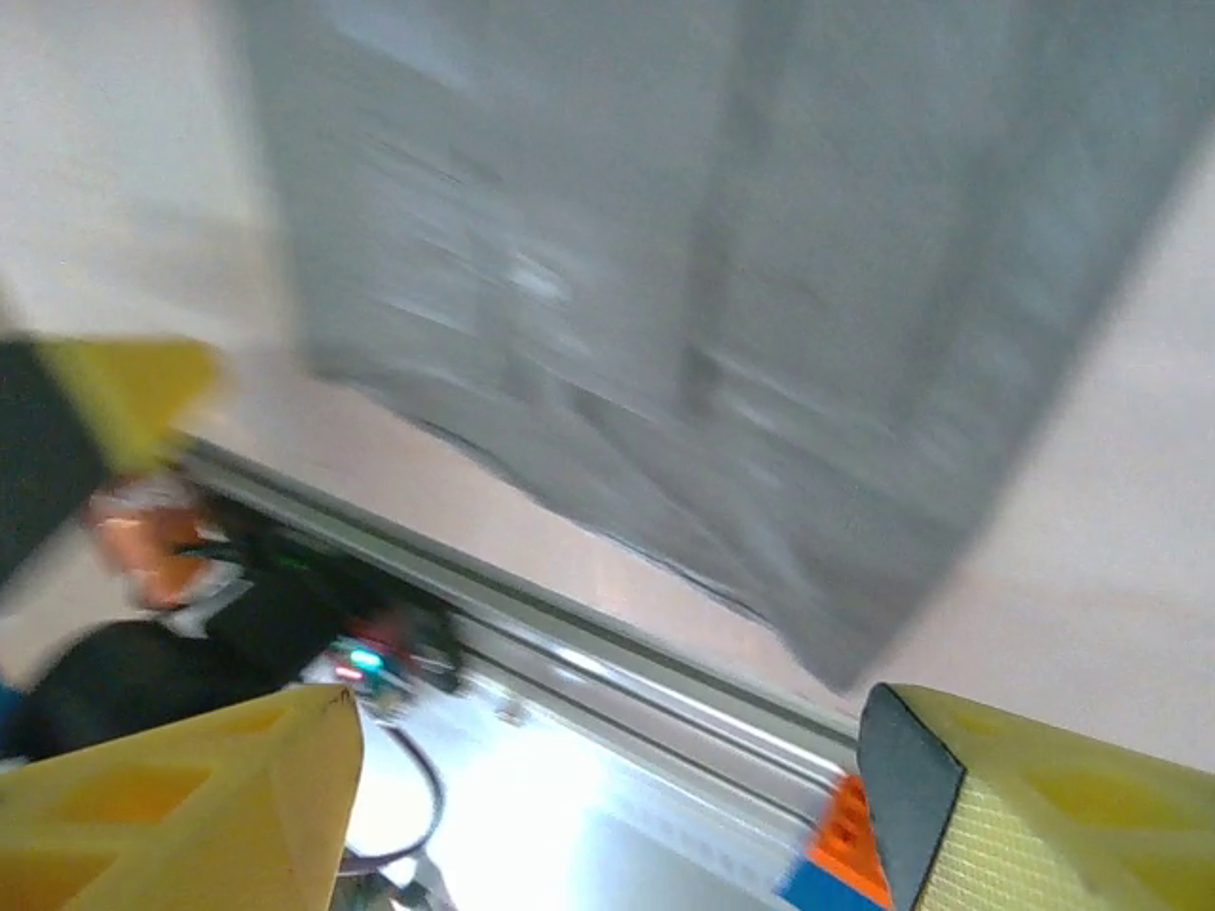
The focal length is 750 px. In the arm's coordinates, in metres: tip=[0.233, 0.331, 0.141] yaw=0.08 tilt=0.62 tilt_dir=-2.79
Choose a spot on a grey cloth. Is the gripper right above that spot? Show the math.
Grey cloth: at (745, 276)
Spot straight below the gripper: (886, 377)
Offset right in the image: about -0.034 m
Offset up in the image: about 0.018 m
Image right, in the arm's axes = (cos(yaw), sin(yaw)) = (cos(0.08), sin(0.08)) = (0.997, 0.080)
Image up, in the arm's axes = (-sin(yaw), cos(yaw)) = (-0.080, 0.997)
Move = offset right * image right + offset up * image up = -0.034 * (0.997, 0.080) + 0.018 * (-0.080, 0.997) = (-0.035, 0.015) m
Goal = tip + move = (0.233, 0.331) + (-0.035, 0.015) = (0.198, 0.346) m
Distance to move = sqrt((-0.035)^2 + 0.015^2) = 0.038 m
Lined up (within 0.02 m)? 0.038 >= 0.02, so no
